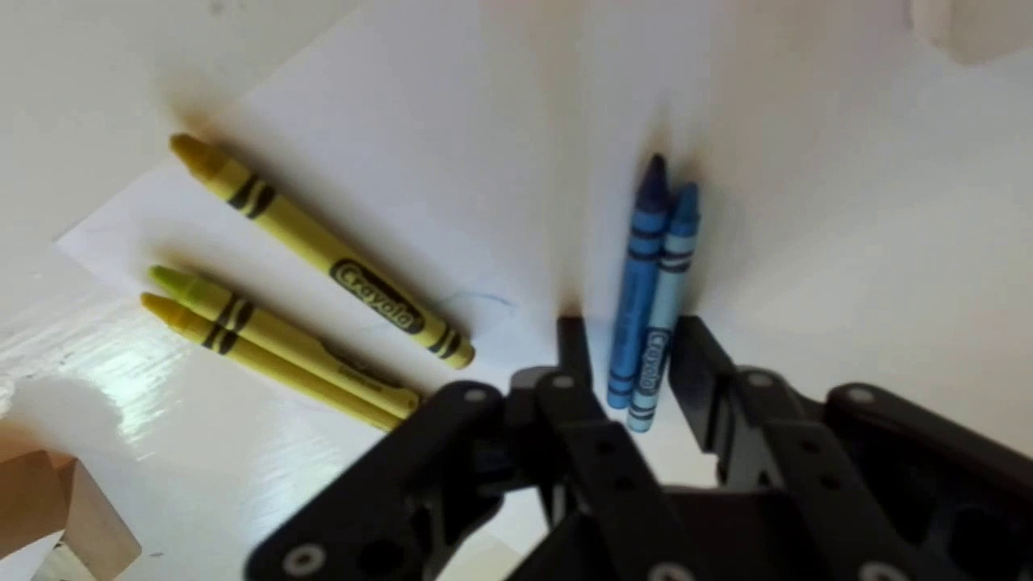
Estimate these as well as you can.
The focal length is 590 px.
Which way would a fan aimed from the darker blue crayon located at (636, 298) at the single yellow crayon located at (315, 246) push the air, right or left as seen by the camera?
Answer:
left
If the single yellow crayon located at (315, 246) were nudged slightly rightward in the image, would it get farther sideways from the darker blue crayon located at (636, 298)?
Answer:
no
